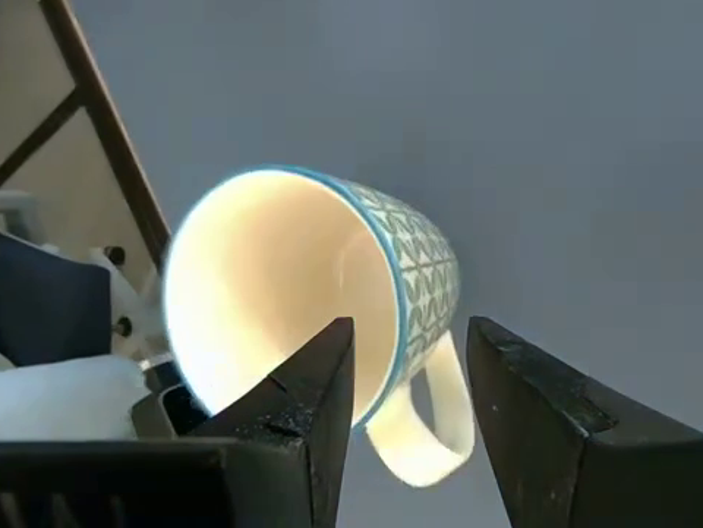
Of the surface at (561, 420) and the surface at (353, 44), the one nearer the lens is the surface at (561, 420).
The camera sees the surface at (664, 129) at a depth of 18 centimeters.
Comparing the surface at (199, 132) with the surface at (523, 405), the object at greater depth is the surface at (199, 132).
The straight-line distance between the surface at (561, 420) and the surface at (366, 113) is 21 centimeters.
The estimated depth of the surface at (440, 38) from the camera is 22 centimeters.
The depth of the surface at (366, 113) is 24 centimeters.
